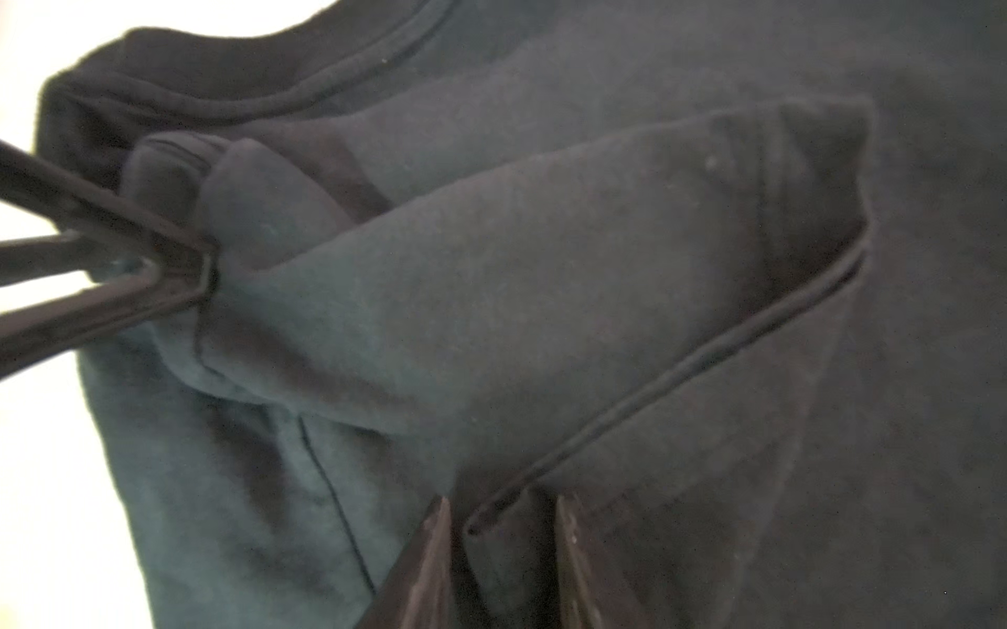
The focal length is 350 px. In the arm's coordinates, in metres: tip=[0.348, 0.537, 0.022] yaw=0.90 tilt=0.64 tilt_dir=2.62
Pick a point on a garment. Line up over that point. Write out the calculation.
Garment: at (613, 256)
Going straight down, the gripper lands at: (496, 515)
Offset right in the picture ≈ 0.033 m
Offset up in the picture ≈ 0.065 m
Picture right, in the arm's axes = (cos(yaw), sin(yaw)) = (cos(0.90), sin(0.90)) = (0.622, 0.783)
Picture up, in the arm's axes = (-sin(yaw), cos(yaw)) = (-0.783, 0.622)
Move = offset right × picture right + offset up × picture up = 0.033 × (0.622, 0.783) + 0.065 × (-0.783, 0.622) = (-0.030, 0.066) m
Target = tip + move = (0.348, 0.537) + (-0.030, 0.066) = (0.318, 0.603) m
Distance to move = √((-0.030)² + 0.066²) = 0.072 m
Lined up already (within 0.02 m)? 0.072 ≥ 0.02, so no
